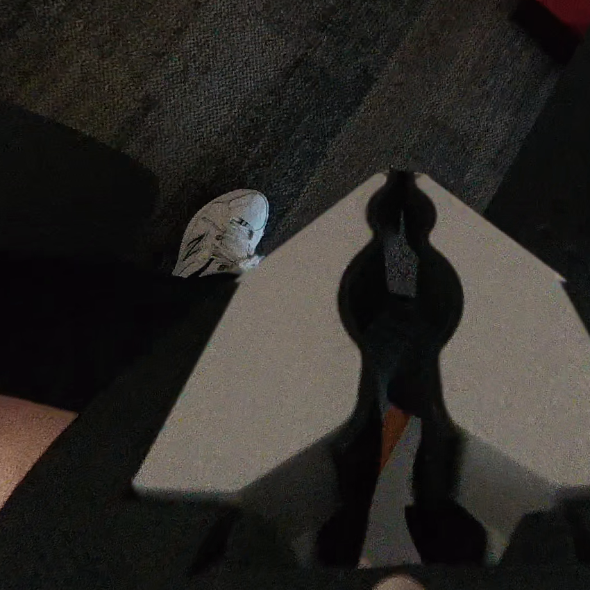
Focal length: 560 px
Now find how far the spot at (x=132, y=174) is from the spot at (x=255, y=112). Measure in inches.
26.7 in
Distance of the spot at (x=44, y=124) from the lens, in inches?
14.8 in
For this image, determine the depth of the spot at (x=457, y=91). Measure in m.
1.089 m
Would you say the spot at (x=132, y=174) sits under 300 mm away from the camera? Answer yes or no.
no
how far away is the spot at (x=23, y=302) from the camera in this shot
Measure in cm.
45.9 cm
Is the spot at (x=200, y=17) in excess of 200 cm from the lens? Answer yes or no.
no
